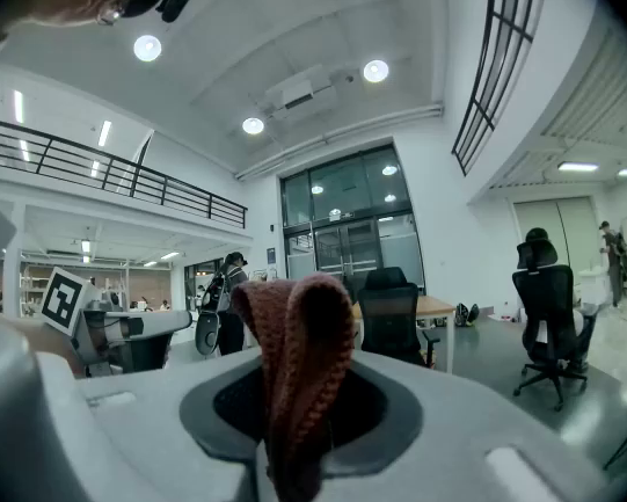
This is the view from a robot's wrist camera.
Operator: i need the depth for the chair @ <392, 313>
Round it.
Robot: About 133 centimeters.
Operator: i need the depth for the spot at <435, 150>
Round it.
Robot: About 333 centimeters.
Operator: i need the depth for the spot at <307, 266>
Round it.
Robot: About 462 centimeters.
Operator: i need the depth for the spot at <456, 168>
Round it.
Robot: About 312 centimeters.
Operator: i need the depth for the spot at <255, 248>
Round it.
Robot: About 500 centimeters.
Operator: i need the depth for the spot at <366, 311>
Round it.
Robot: About 143 centimeters.
